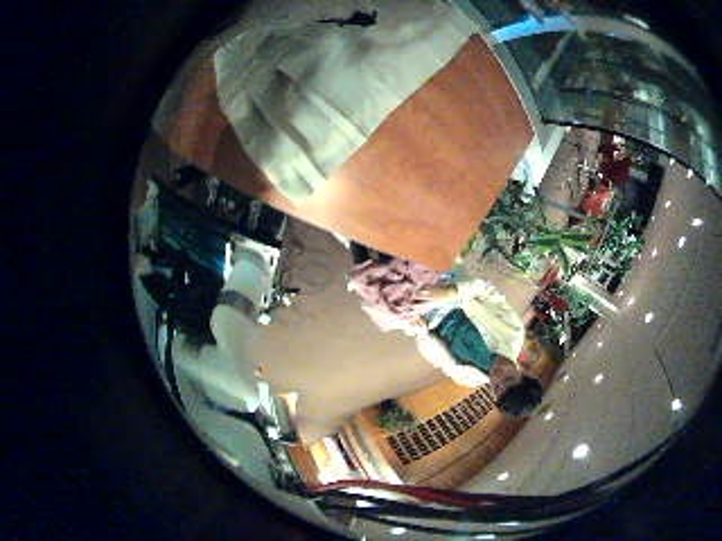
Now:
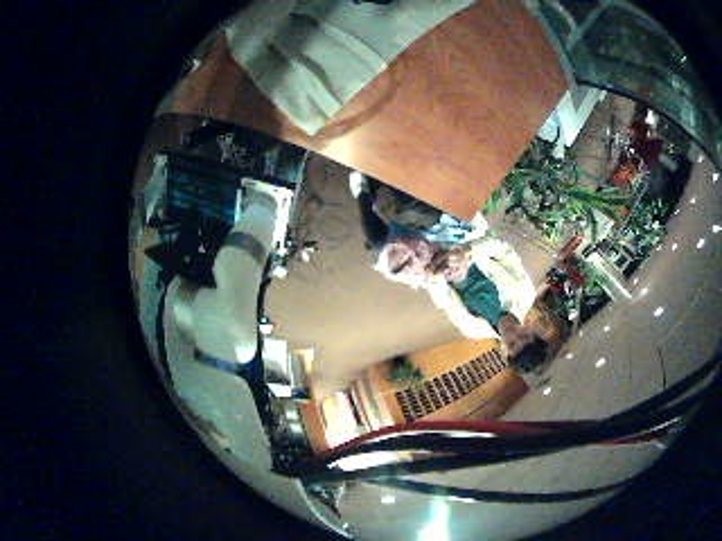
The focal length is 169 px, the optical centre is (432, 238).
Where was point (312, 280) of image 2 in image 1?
[295, 326]
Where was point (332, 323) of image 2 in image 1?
[315, 368]
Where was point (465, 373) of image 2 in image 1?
[460, 412]
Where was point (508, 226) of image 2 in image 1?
[487, 265]
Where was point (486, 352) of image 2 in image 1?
[479, 389]
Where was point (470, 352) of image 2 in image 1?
[462, 392]
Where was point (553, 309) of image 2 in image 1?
[543, 335]
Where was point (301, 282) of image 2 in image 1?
[284, 328]
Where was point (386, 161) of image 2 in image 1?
[368, 227]
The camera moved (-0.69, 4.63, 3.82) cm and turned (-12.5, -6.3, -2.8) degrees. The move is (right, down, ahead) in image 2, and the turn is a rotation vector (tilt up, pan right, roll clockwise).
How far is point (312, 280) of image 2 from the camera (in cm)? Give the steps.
Same point in image 1: (295, 326)
Lens distortion: too large to triangulate
Estimated depth ≈ 131.0 cm
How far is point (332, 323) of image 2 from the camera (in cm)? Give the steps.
Same point in image 1: (315, 368)
Lens distortion: too large to triangulate
Estimated depth ≈ 182.3 cm
